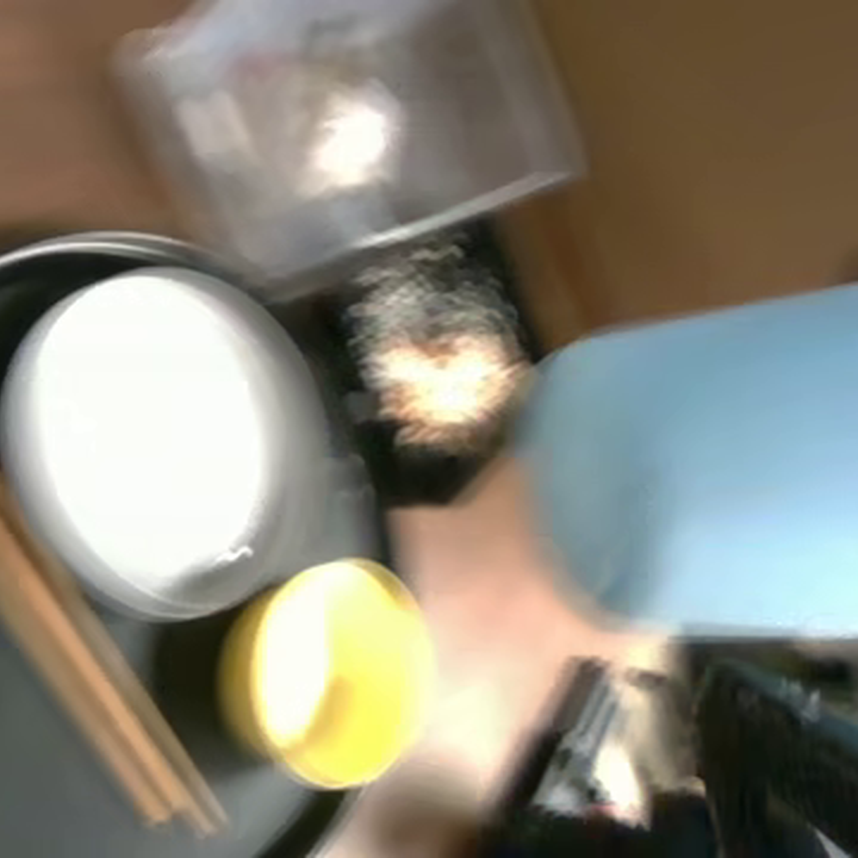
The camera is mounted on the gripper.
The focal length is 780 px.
The distance separating the bowl at (x=327, y=668) from the fingertips is 404 millimeters.
